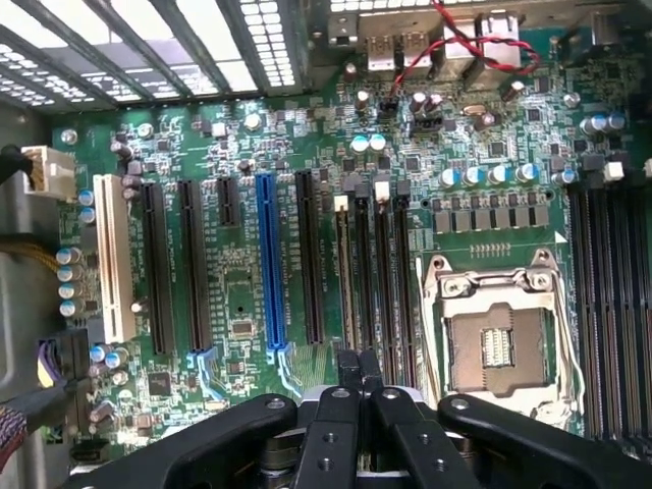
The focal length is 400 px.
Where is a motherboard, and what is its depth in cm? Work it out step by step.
Location: (248, 239)
Edge pixels: (58, 256), (572, 230)
Span in the image = √((572 - 58)² + (256 - 230)²) = 515 px
Actual span ≈ 27.1 cm
Distance from the camera = focal length × actual span / span in the image = 400 × 27.1 / 515 = 21.0 cm
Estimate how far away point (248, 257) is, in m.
0.215
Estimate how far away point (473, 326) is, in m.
0.210
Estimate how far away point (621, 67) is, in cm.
21.1
